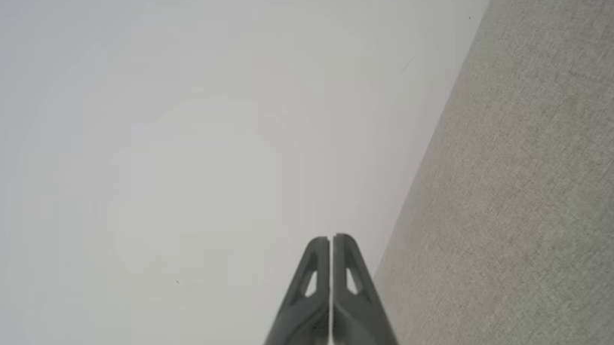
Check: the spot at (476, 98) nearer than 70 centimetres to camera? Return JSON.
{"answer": true}

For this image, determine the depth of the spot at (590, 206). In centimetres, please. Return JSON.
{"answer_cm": 17.0}

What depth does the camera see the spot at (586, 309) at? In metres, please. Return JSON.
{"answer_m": 0.161}

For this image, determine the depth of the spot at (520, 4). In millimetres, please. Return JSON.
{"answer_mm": 266}

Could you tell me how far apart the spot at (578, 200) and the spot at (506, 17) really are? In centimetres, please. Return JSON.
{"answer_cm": 17.4}

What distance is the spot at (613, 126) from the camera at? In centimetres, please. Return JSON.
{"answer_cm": 16.5}

